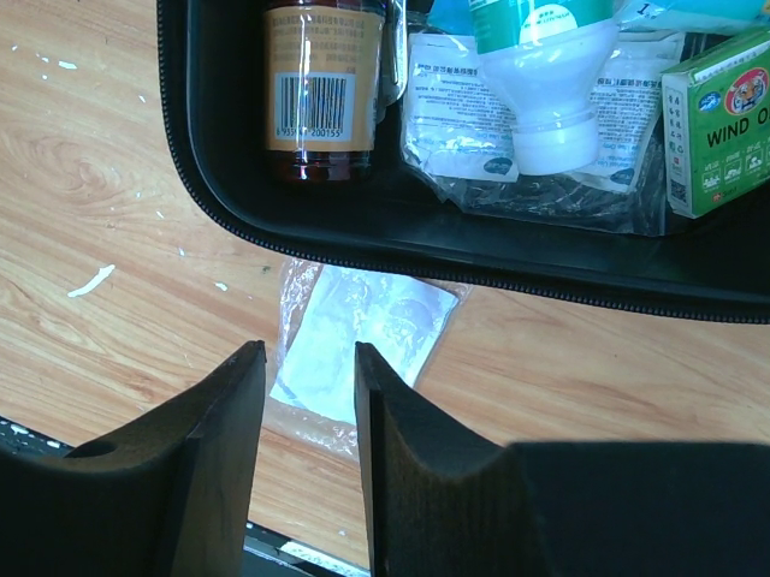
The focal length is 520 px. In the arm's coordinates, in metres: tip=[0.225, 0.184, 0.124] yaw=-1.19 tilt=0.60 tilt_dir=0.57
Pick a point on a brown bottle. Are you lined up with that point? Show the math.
Brown bottle: pixel (324, 33)
Where the gripper would land, going straight down: (343, 268)
Offset right in the picture ≈ -0.002 m
Offset up in the picture ≈ 0.094 m
Picture right, in the arm's axes = (cos(yaw), sin(yaw)) = (cos(-1.19), sin(-1.19)) = (0.372, -0.928)
Picture up, in the arm's axes = (-sin(yaw), cos(yaw)) = (0.928, 0.372)
Move = offset right × picture right + offset up × picture up = -0.002 × (0.372, -0.928) + 0.094 × (0.928, 0.372) = (0.086, 0.037) m
New position = tip + move = (0.225, 0.184) + (0.086, 0.037) = (0.311, 0.221) m
Length of the move = √(0.086² + 0.037²) = 0.094 m
Lined up (within 0.02 m)? 0.094 ≥ 0.02, so no
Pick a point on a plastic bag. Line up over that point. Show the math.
Plastic bag: pixel (345, 305)
Where the gripper would land, going straight down: (343, 268)
Offset right in the picture ≈ 0.002 m
Offset up in the picture ≈ -0.020 m
Picture right, in the arm's axes = (cos(yaw), sin(yaw)) = (cos(-1.19), sin(-1.19)) = (0.372, -0.928)
Picture up, in the arm's axes = (-sin(yaw), cos(yaw)) = (0.928, 0.372)
Move = offset right × picture right + offset up × picture up = 0.002 × (0.372, -0.928) + (-0.020) × (0.928, 0.372) = (-0.018, -0.009) m
New position = tip + move = (0.225, 0.184) + (-0.018, -0.009) = (0.207, 0.175) m
Length of the move = √((-0.018)² + (-0.009)²) = 0.02012 m
Lined up before moving (within 0.02 m)? 0.02012 ≥ 0.02, so no
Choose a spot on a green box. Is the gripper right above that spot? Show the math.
Green box: pixel (724, 84)
Where the gripper would land, going straight down: (343, 268)
Offset right in the picture ≈ 0.130 m
Offset up in the picture ≈ 0.077 m
Picture right, in the arm's axes = (cos(yaw), sin(yaw)) = (cos(-1.19), sin(-1.19)) = (0.372, -0.928)
Picture up, in the arm's axes = (-sin(yaw), cos(yaw)) = (0.928, 0.372)
Move = offset right × picture right + offset up × picture up = 0.130 × (0.372, -0.928) + 0.077 × (0.928, 0.372) = (0.120, -0.092) m
New position = tip + move = (0.225, 0.184) + (0.120, -0.092) = (0.345, 0.092) m
Length of the move = √(0.120² + (-0.092)²) = 0.151 m
Lined up (within 0.02 m)? 0.151 ≥ 0.02, so no
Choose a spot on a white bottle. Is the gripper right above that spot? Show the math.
White bottle: pixel (548, 42)
Where the gripper would land, going straight down: (343, 268)
Offset right in the picture ≈ 0.069 m
Offset up in the picture ≈ 0.088 m
Picture right, in the arm's axes = (cos(yaw), sin(yaw)) = (cos(-1.19), sin(-1.19)) = (0.372, -0.928)
Picture up, in the arm's axes = (-sin(yaw), cos(yaw)) = (0.928, 0.372)
Move = offset right × picture right + offset up × picture up = 0.069 × (0.372, -0.928) + 0.088 × (0.928, 0.372) = (0.107, -0.031) m
New position = tip + move = (0.225, 0.184) + (0.107, -0.031) = (0.332, 0.153) m
Length of the move = √(0.107² + (-0.031)²) = 0.111 m
Lined up (within 0.02 m)? 0.111 ≥ 0.02, so no
